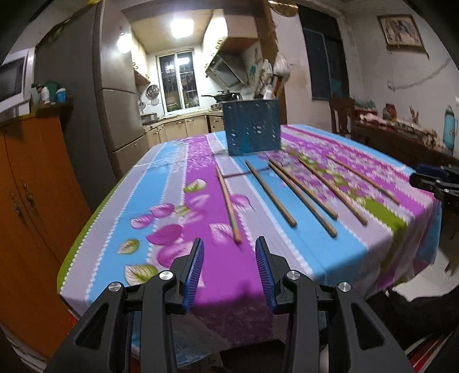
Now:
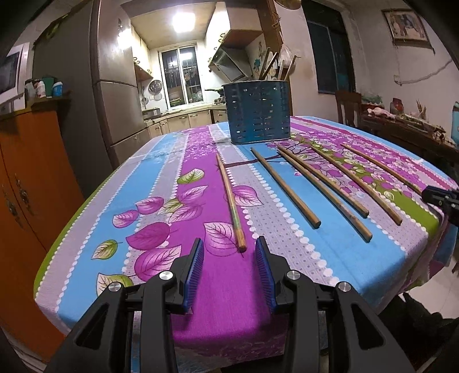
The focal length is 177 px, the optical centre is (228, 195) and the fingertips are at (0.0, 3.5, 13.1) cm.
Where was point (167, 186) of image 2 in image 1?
[175, 194]
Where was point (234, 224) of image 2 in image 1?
[232, 225]
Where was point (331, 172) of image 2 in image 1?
[312, 182]
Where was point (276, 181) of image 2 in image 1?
[265, 191]
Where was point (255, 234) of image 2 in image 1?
[248, 232]
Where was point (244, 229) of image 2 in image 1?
[239, 229]
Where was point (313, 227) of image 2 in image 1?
[291, 227]
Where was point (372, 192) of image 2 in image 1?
[345, 199]
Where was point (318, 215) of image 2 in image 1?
[295, 218]
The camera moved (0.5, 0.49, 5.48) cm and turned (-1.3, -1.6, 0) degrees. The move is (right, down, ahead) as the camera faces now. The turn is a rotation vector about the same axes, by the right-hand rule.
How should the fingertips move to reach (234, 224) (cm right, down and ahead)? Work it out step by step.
In image 1: (232, 225)
Lens distortion: small
Corrected for the turn = (232, 225) rotated by (1.3, 1.6, 0) degrees = (237, 221)
Shift in x = 237 - 234 = 3 px, too small to triangulate
Depth ≈ 15.8 cm
Right of the camera = (x - centre x) * depth / focal length = (234 - 228) * 15.8 / 177 = 0.5 cm
Down from the camera = (y - centre y) * depth / focal length = (224 - 195) * 15.8 / 177 = 2.6 cm
Offset = (right, down, depth) - fingertips = (0.5, 2.6, 15.8) - (0.0, 3.5, 13.1) = (0.5, -0.9, 2.7) cm
If I closed now, would that point be between the fingertips? no
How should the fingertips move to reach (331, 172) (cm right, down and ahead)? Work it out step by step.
In image 1: (312, 182)
Lens distortion: too large to triangulate
Depth ≈ 22.3 cm
Right of the camera ≈ 14.7 cm
Down from the camera ≈ -3.3 cm
Offset = (right, down, depth) - fingertips = (14.7, -3.3, 22.3) - (0.0, 3.5, 13.1) = (14.7, -6.8, 9.2) cm
If I closed now, would that point be between the fingertips? no
